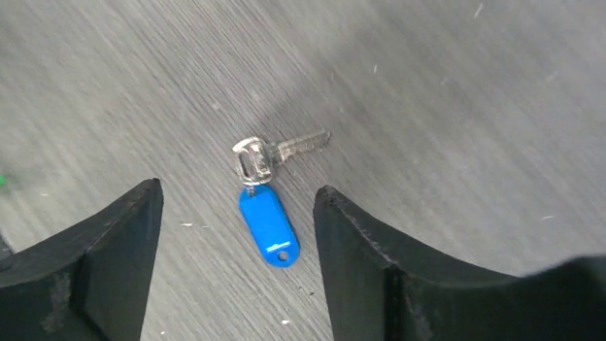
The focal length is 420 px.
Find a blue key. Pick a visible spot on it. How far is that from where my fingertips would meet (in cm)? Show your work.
Where the fingertips would meet: at (236, 194), depth ≈ 14.9 cm
Blue key: at (262, 210), depth ≈ 22.6 cm
Ahead = object depth - fingertip depth = 22.6 - 14.9 = 7.7 cm
Right of the fingertips ≈ 1.3 cm
Down from the fingertips ≈ 1.8 cm
Total distance = √(ahead² + right² + down²) = √(7.7² + 1.3² + 1.8²) = 8.0 cm
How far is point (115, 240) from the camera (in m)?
0.10
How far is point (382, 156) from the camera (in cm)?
21.1
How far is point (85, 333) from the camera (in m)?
0.08
